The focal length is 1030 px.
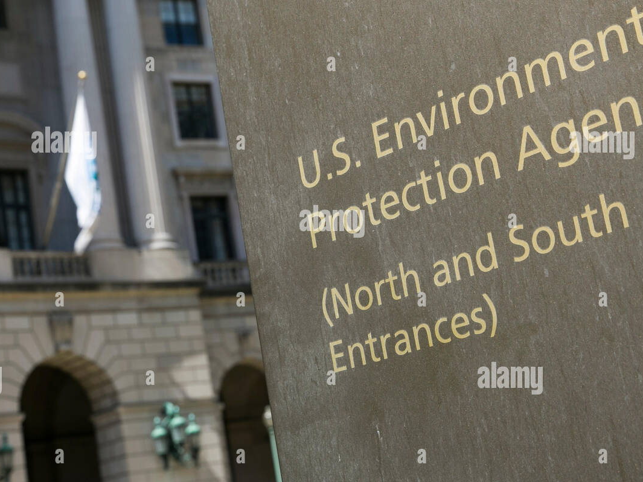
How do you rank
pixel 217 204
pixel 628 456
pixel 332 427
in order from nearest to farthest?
pixel 628 456 < pixel 332 427 < pixel 217 204

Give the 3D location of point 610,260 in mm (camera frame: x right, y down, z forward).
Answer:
(961, 64, 3416)

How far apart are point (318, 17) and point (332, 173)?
26.3 inches

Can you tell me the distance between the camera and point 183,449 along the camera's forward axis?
2613 centimetres

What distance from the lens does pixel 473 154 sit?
3812 millimetres

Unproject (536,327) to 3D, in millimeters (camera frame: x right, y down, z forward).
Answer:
(746, 302, 3562)

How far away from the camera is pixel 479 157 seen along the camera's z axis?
149 inches

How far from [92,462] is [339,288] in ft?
88.9

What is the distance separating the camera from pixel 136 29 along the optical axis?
98.6 ft

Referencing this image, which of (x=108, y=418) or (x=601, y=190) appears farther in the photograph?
(x=108, y=418)

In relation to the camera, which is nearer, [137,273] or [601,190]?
[601,190]

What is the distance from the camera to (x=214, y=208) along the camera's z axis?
104ft

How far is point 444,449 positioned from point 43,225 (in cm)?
2581

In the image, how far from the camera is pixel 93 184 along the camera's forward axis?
23003 millimetres

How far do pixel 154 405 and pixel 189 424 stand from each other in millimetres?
1104

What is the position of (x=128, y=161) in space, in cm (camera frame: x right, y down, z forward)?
(-543, -222, 2901)

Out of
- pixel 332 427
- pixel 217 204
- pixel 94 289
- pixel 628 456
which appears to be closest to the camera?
pixel 628 456

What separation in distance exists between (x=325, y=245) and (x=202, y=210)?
27480 mm

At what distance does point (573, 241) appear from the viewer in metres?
3.51

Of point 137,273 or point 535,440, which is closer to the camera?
point 535,440

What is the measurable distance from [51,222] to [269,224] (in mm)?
21204

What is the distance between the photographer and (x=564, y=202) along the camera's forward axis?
356 centimetres

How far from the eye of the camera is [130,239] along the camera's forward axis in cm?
2937
